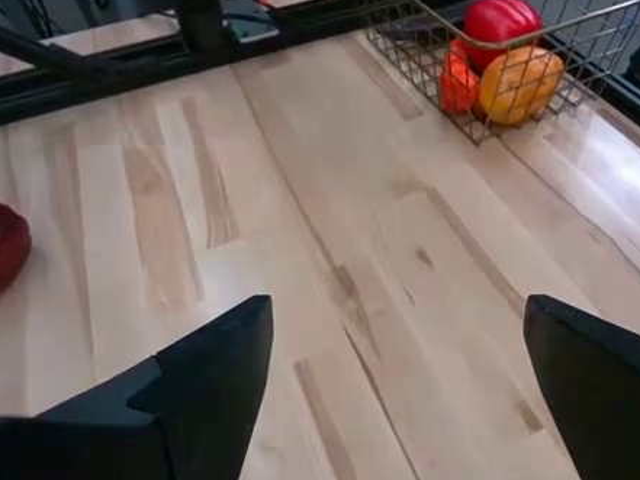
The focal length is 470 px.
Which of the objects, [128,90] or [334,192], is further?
[128,90]

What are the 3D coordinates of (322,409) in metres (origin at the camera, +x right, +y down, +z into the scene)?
(0.003, 0.112, 0.313)

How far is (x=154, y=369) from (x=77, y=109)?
0.589 m

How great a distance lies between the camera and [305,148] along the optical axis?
1.585 ft

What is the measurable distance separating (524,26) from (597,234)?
239mm

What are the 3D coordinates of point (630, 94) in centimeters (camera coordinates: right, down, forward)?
(32.3, -15.1, 45.8)

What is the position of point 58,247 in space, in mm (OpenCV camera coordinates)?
(-228, 6, 436)

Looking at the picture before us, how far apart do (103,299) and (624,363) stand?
0.392 m

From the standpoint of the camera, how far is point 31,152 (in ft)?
1.734

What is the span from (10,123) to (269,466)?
501 millimetres

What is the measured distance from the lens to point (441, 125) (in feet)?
1.584

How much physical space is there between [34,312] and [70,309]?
2.9 centimetres

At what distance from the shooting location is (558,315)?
0.088m

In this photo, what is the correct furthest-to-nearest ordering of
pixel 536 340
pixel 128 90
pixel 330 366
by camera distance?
1. pixel 128 90
2. pixel 330 366
3. pixel 536 340

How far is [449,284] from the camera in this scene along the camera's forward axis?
36.0 centimetres

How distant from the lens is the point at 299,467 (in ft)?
0.957

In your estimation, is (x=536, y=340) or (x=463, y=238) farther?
(x=463, y=238)

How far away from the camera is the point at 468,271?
36.6 centimetres

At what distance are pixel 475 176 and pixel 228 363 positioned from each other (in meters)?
0.395

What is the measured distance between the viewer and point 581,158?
431mm

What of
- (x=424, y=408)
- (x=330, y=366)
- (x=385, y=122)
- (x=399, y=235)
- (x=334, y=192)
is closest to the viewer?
(x=424, y=408)

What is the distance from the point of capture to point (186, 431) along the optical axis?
6.7 centimetres
